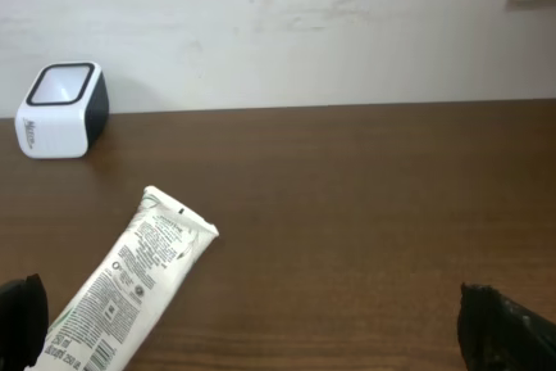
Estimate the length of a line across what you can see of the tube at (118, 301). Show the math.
True span ≈ 5.5 cm
Edges: (87, 279), (152, 325)
Span in the image = √((152 - 87)² + (325 - 279)²) = 80 px
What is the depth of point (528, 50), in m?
0.58
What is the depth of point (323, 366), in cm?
26.3
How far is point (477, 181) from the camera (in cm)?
43.3
